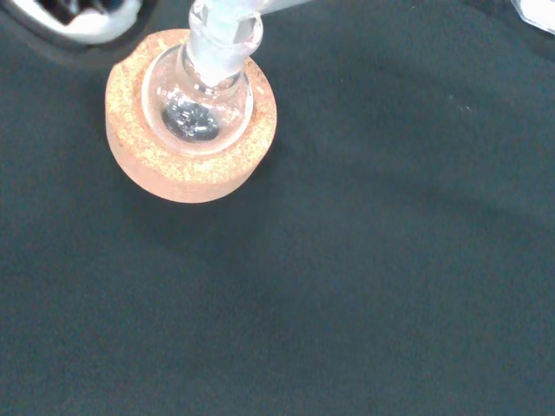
more distant: the spot at (x=287, y=113) or the spot at (x=200, y=318) = spot at (x=287, y=113)
flask in frame = True
depth to the spot at (x=176, y=130) (inches) = 9.4
